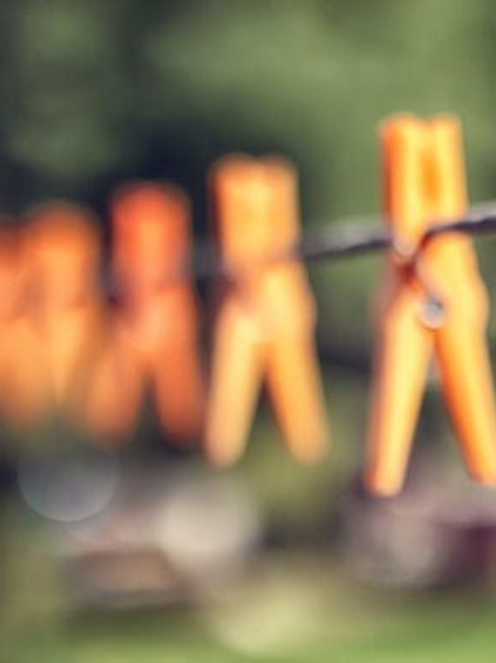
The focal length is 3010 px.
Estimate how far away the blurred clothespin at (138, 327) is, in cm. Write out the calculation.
Edge pixels: (134, 183), (128, 434)
Real span ≈ 6.7 cm
Span in the image = √((134 − 128)² + (434 − 183)²) = 251 px
Distance from the camera = focal length × real span ÷ span in the image = 3010 × 6.7 ÷ 251 = 80.3 cm
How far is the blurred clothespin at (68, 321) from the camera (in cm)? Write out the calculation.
Edge pixels: (61, 202), (73, 415)
Real span ≈ 6.5 cm
Span in the image = √((73 − 61)² + (415 − 202)²) = 213 px
Distance from the camera = focal length × real span ÷ span in the image = 3010 × 6.5 ÷ 213 = 91.9 cm
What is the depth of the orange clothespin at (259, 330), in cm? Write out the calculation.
Edge pixels: (234, 156), (234, 462)
Real span ≈ 6.6 cm
Span in the image = 462 − 156 = 306 px
Distance from the camera = focal length × real span ÷ span in the image = 3010 × 6.6 ÷ 306 = 64.9 cm
